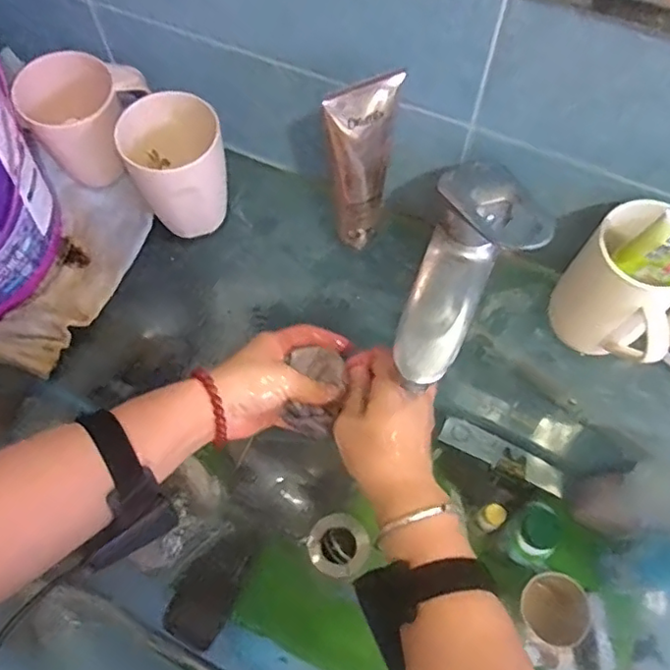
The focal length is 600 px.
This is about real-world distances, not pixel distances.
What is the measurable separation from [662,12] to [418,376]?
0.792 feet

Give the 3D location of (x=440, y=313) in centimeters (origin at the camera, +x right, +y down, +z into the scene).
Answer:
(7.4, -1.4, 42.0)

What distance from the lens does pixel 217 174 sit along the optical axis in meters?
0.491

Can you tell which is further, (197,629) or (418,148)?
(197,629)

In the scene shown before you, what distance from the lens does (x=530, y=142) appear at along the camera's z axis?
43.5cm

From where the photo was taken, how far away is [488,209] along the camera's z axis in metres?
0.414

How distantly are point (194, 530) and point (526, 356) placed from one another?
44.3 centimetres

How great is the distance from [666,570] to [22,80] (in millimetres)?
821

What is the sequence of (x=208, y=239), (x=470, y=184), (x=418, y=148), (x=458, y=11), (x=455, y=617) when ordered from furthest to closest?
1. (x=208, y=239)
2. (x=418, y=148)
3. (x=470, y=184)
4. (x=458, y=11)
5. (x=455, y=617)

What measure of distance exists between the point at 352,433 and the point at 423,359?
77 mm

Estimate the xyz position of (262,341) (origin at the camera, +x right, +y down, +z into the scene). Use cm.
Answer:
(-5.9, 0.6, 49.8)

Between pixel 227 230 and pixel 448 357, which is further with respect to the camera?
pixel 227 230

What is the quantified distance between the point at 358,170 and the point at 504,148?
0.357 ft

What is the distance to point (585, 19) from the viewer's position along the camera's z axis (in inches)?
13.32

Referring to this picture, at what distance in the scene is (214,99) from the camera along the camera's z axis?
54.2 centimetres

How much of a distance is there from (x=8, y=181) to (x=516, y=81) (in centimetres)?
35.4

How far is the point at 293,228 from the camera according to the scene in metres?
0.557

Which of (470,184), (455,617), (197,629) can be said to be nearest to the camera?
(455,617)

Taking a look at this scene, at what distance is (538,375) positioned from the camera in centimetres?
50.4

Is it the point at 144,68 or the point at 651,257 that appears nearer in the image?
the point at 651,257

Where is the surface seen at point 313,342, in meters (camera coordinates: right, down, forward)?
(-0.018, 0.007, 0.518)

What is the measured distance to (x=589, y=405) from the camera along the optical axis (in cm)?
49.7

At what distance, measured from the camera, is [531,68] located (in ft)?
1.246
